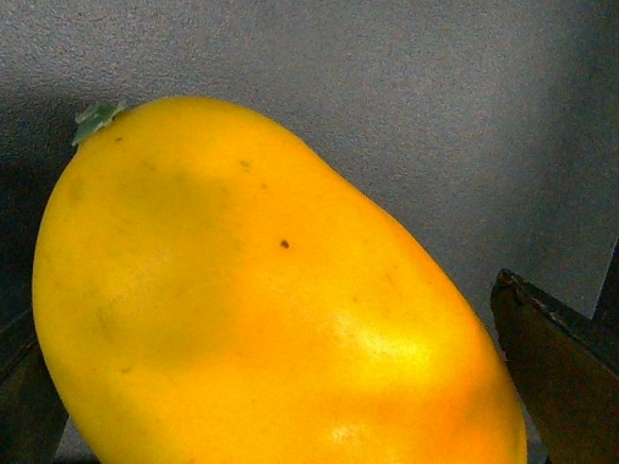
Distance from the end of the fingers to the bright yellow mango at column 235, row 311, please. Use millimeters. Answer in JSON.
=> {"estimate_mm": 38}
